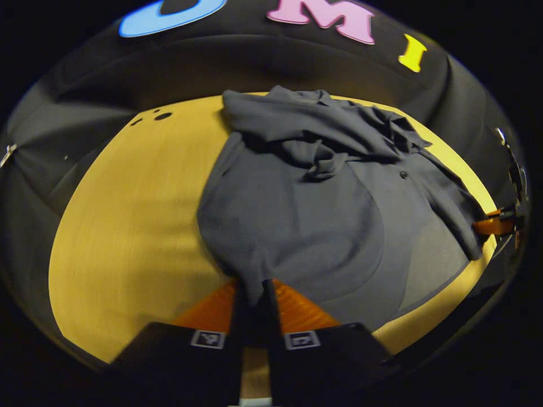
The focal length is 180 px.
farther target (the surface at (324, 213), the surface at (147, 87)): The surface at (147, 87)
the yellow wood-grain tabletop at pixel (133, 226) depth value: 16 centimetres
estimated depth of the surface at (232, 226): 16 centimetres
